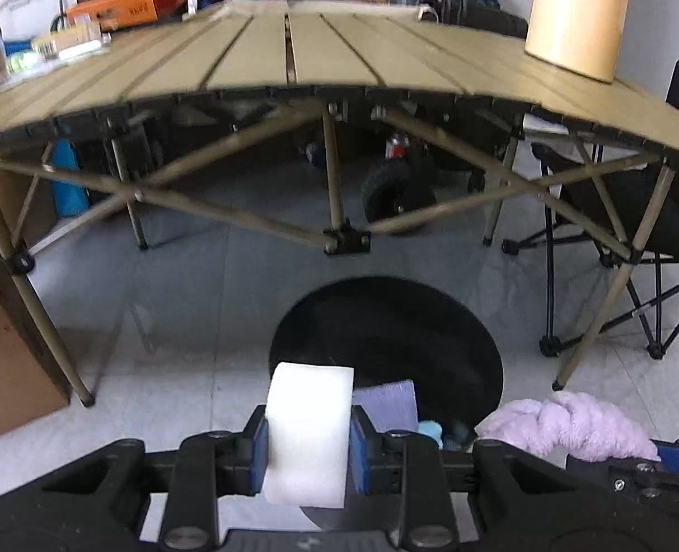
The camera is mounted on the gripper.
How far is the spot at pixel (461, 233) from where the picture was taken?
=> 40.6 in or so.
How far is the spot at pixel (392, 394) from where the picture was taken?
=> 19.5 in or so.
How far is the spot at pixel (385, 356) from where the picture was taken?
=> 20.6 in or so.
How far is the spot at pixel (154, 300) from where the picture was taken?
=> 31.4 in or so.
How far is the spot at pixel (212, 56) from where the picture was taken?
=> 13.3 in or so.
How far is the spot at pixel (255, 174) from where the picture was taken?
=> 47.5 in or so.
